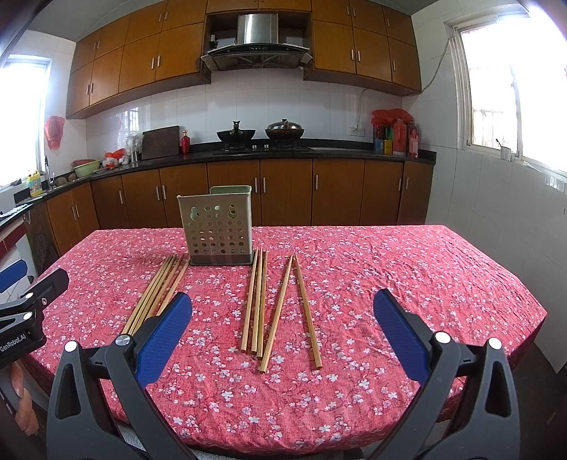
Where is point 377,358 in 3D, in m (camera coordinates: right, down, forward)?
(0.120, 0.162, 0.223)

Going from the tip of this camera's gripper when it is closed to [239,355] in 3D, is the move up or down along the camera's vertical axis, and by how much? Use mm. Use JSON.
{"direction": "down", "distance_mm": 119}

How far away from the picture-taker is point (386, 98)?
190.7 centimetres

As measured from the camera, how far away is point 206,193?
1.565 m

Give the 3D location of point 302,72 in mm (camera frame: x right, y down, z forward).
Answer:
(194, -1569, 1759)

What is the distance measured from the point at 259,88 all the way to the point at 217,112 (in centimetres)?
47.3

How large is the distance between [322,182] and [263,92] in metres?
1.095

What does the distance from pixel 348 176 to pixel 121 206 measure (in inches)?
75.52

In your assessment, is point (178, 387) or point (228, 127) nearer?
point (178, 387)

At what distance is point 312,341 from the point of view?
254 millimetres

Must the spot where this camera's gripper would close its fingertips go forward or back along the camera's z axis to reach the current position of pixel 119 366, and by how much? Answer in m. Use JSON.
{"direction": "back", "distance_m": 0.081}

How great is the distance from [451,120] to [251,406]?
2.180 m

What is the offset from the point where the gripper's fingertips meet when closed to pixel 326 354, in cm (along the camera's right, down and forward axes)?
(5.3, 11.9, 11.0)

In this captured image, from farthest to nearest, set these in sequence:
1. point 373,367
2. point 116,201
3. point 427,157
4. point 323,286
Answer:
point 427,157, point 116,201, point 323,286, point 373,367

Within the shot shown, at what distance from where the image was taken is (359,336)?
10.22 inches

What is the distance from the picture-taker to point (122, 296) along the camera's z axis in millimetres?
308

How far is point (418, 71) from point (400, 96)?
454 millimetres

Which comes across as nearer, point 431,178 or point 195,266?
point 195,266

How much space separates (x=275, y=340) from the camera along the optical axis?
261 millimetres

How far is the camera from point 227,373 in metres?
0.209

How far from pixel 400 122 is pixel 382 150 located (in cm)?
36.3

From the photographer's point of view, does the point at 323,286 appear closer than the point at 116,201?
Yes

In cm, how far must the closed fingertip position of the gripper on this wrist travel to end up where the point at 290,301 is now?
21.8

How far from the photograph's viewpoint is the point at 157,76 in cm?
128.7

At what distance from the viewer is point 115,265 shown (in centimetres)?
39.8

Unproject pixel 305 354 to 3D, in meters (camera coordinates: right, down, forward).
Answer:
(0.028, 0.154, 0.241)

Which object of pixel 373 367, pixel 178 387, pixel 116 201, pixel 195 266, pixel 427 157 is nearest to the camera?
pixel 178 387
